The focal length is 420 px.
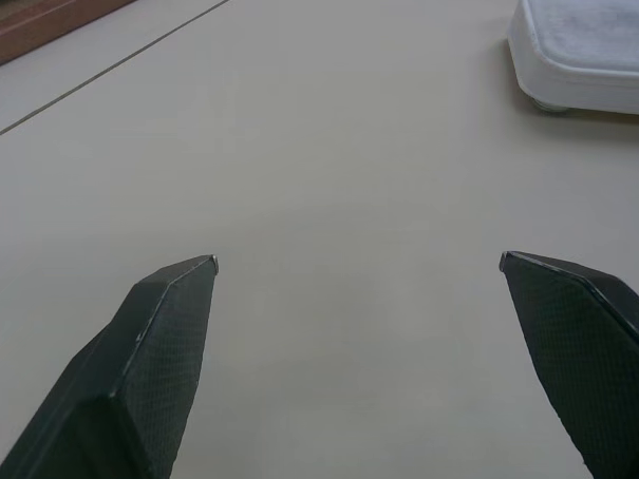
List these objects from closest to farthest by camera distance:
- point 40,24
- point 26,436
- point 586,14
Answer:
1. point 26,436
2. point 586,14
3. point 40,24

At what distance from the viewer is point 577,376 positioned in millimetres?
73

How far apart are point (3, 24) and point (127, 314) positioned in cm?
33.6

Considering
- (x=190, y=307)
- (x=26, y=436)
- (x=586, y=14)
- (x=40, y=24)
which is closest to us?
(x=26, y=436)

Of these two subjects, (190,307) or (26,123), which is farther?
(26,123)

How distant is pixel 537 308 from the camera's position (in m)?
0.09

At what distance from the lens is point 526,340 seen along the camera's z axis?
9.3 cm

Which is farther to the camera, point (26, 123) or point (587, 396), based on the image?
point (26, 123)

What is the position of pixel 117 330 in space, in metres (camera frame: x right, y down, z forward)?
(-0.031, 0.014, 0.062)

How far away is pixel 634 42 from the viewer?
195 mm

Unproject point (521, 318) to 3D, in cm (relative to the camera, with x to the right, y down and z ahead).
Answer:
(4.6, 1.8, 9.5)

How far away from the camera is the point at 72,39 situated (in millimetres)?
310

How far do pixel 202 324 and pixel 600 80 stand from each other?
0.20m

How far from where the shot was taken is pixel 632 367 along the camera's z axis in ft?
0.20

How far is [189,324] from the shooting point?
0.262 ft

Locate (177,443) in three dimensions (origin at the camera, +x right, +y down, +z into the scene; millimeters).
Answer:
(-24, 35, 71)

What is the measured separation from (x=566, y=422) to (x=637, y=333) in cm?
2.6

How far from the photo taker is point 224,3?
321mm

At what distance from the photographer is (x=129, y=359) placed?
58mm

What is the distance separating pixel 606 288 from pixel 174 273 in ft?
0.26

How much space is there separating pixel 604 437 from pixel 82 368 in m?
0.08

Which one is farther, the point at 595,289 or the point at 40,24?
the point at 40,24
